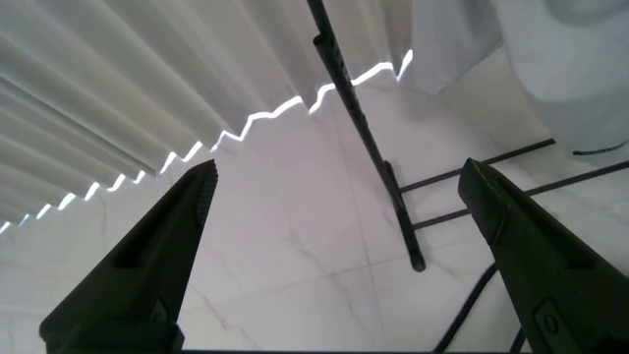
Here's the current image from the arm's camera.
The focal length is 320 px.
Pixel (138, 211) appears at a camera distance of 1.59 m.
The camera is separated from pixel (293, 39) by 1.25 m.
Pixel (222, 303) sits 1.20 m from the camera.
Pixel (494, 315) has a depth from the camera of 0.87 m.
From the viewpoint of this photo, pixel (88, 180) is 1.69 m away.
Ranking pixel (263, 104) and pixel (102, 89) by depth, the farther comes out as pixel (263, 104).
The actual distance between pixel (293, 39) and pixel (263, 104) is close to 0.37 m.
